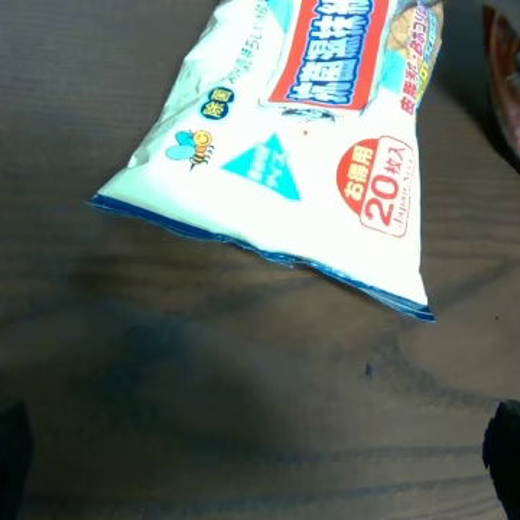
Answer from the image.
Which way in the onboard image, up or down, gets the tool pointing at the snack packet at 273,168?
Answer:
up
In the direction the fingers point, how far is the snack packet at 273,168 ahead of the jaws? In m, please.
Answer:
0.109
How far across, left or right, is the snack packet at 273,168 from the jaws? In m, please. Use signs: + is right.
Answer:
0.008
